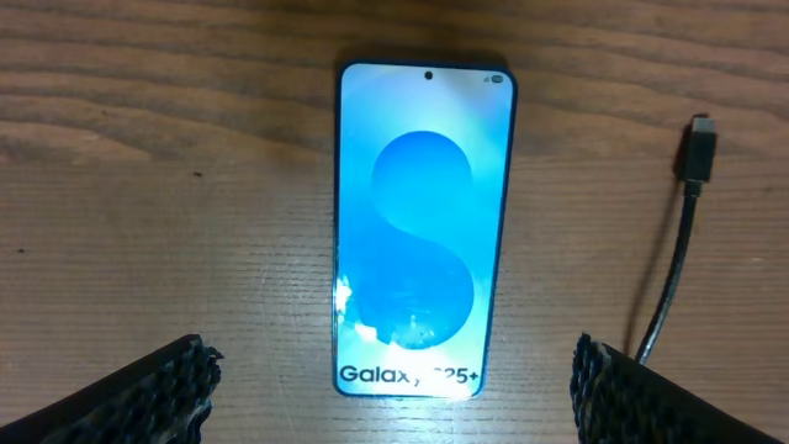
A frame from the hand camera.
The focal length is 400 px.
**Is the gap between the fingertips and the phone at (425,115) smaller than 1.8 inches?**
no

